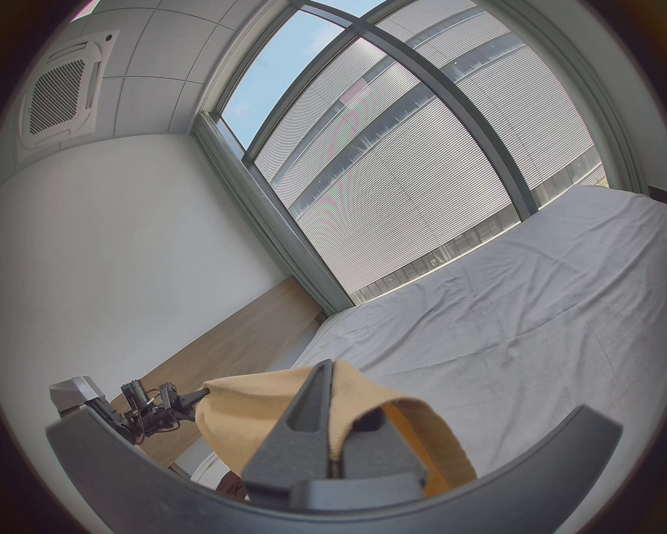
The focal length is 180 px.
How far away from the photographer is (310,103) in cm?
105.3

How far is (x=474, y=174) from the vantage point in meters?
0.806

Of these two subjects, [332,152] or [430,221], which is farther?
[332,152]

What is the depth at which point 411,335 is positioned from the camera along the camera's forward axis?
2.038ft

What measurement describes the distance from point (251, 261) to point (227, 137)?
4.509 feet

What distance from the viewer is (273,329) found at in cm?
115.0

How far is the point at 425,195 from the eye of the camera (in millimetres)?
979

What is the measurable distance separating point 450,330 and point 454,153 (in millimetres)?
976

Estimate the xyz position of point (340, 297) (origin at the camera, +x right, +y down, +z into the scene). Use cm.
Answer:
(5.9, 23.8, 140.3)

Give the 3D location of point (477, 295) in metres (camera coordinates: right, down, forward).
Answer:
(0.520, 0.103, 0.537)

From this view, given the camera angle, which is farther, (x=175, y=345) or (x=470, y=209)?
(x=470, y=209)

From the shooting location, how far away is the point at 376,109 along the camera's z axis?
902 millimetres

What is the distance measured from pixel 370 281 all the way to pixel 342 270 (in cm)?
23.6

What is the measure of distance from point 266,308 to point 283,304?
14.1 centimetres

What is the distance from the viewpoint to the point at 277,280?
4.886 feet

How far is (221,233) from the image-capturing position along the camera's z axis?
1.295 meters

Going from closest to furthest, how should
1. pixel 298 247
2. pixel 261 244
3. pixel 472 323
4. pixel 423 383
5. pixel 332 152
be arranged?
pixel 423 383, pixel 472 323, pixel 332 152, pixel 298 247, pixel 261 244

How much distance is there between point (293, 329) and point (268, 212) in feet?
2.973

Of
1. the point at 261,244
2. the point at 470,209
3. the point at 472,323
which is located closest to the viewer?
the point at 472,323

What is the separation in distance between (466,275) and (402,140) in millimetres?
852

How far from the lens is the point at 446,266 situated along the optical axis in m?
0.908

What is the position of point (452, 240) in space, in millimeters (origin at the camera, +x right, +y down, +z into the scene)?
(744, -163, 985)
